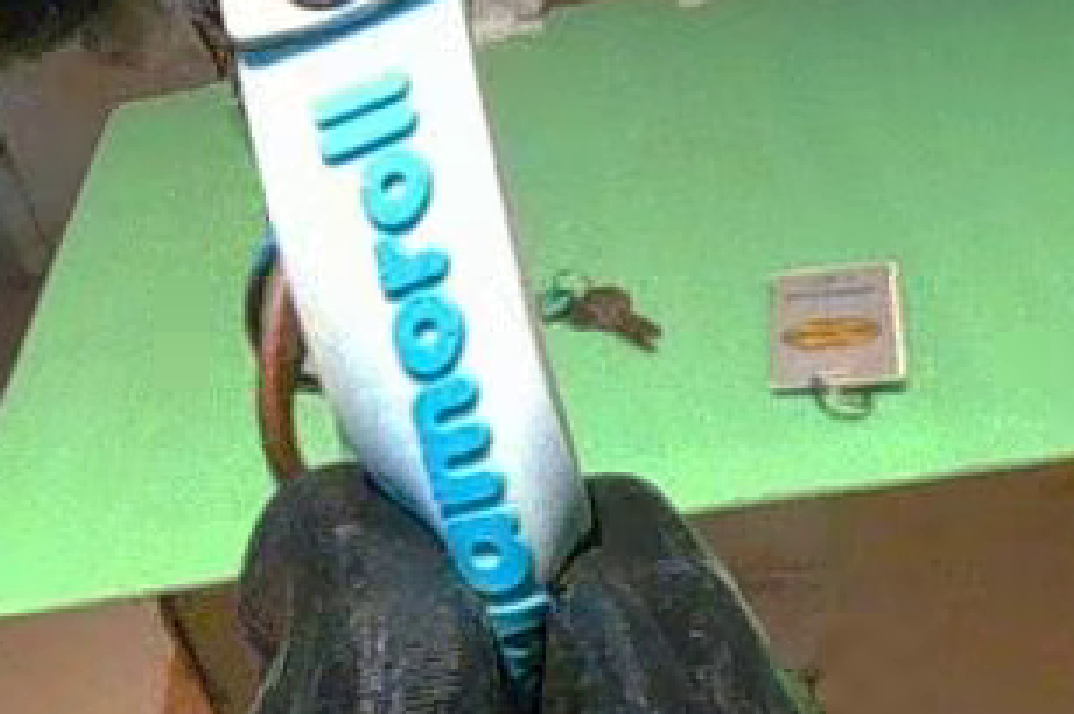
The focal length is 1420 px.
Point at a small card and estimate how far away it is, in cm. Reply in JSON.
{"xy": [841, 330], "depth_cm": 55.4}
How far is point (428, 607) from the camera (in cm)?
7.8
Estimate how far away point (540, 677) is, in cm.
8.4
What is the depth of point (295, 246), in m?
0.087
